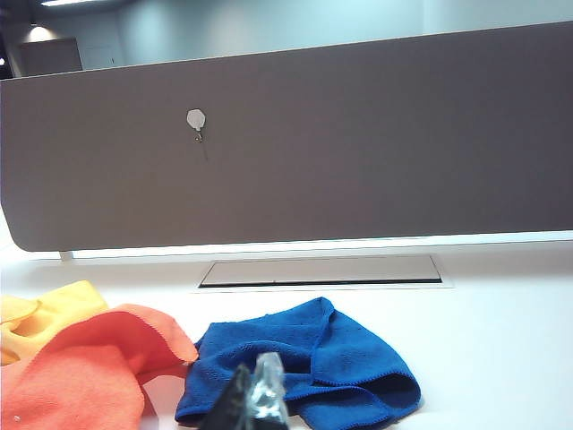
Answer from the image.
Operator: How far does the spot at [334, 26] lie from the point of view of this shot? [centimetres]
Robot: around 212.6 centimeters
Operator: How far does the spot at [369, 181] lie from the point of view of this shot? [centimetres]
Robot: around 68.2 centimeters
Operator: How far does the spot at [421, 192] lie from the point of view of this shot? [centimetres]
Robot: around 67.9 centimeters
Operator: How far does the spot at [517, 61] lie from the point of view of this shot? [centimetres]
Robot: around 59.7 centimeters
Operator: How far does the spot at [336, 251] lie from the point of view of this shot? [centimetres]
Robot: around 72.8 centimeters
Operator: How far does the spot at [403, 323] lie from the point of view of this shot? [centimetres]
Robot: around 50.5 centimeters
Operator: I'd like the distance from the camera to the spot at [379, 176]. [centimetres]
Robot: around 67.7 centimeters
Operator: how far between the spot at [379, 176] and the spot at [421, 192]
[centimetres]
Robot: around 7.5 centimeters
